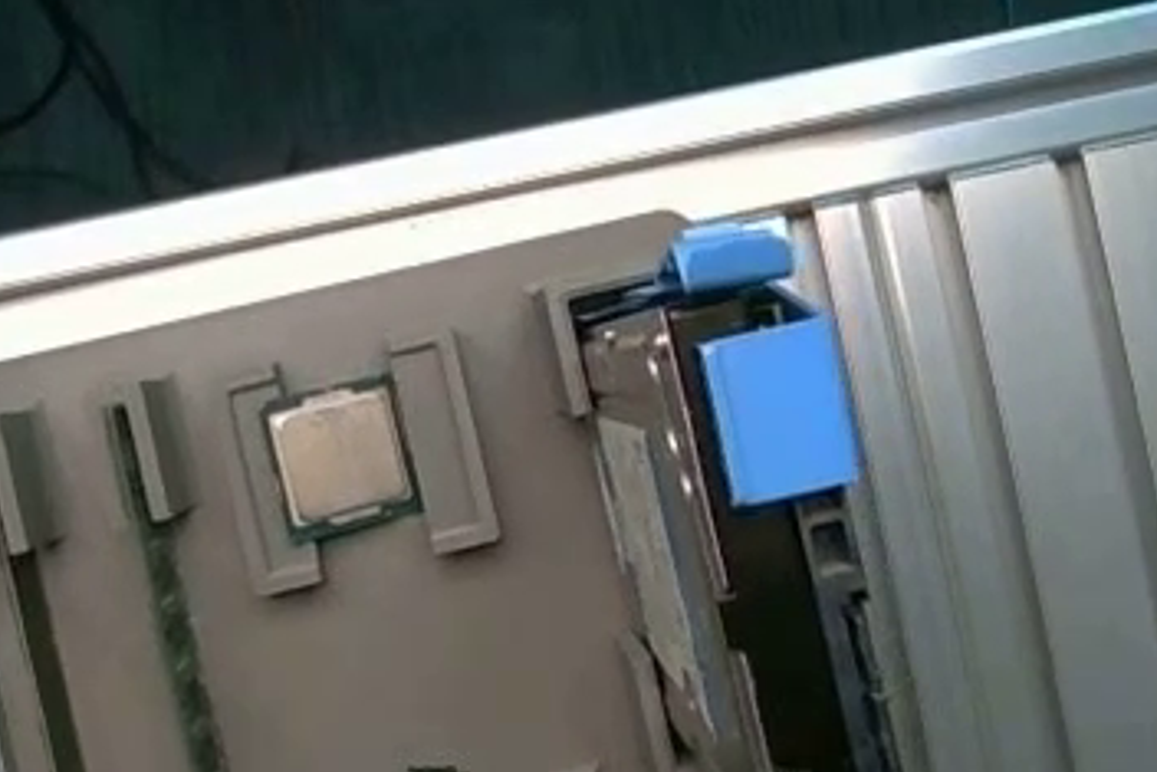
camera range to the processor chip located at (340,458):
34 centimeters.
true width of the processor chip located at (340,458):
3 centimeters.
